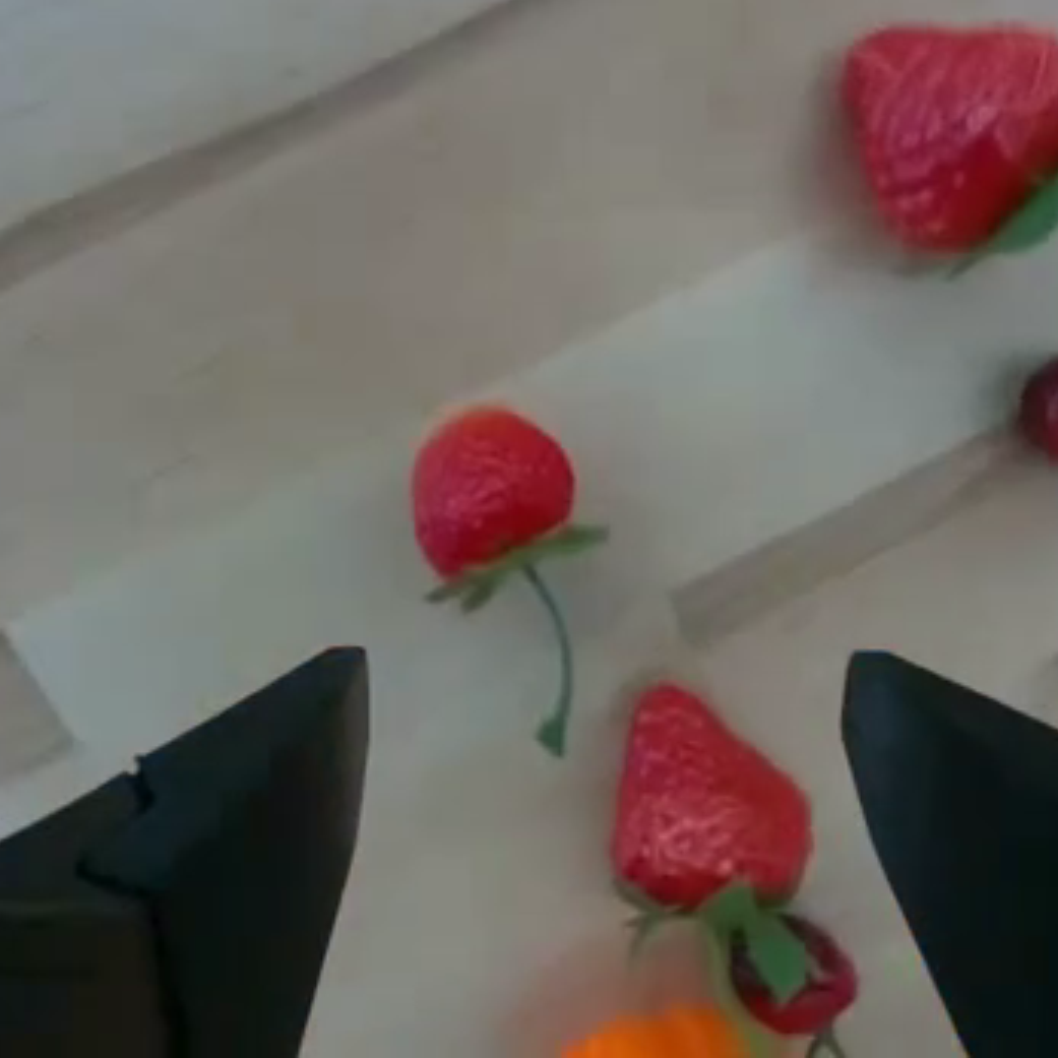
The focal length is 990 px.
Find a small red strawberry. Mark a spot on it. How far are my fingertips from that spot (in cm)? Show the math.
Where the fingertips would meet: at (612, 691), depth ≈ 11.0 cm
Small red strawberry: at (711, 812), depth ≈ 14.4 cm
Ahead = object depth - fingertip depth = 14.4 - 11.0 = 3.4 cm
Right of the fingertips ≈ 1.8 cm
Down from the fingertips ≈ 2.4 cm
Straight-line distance = √(ahead² + right² + down²) = √(3.4² + 1.8² + 2.4²) = 4.5 cm
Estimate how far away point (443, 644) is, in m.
0.162
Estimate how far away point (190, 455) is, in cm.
15.1
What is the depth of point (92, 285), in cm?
14.5
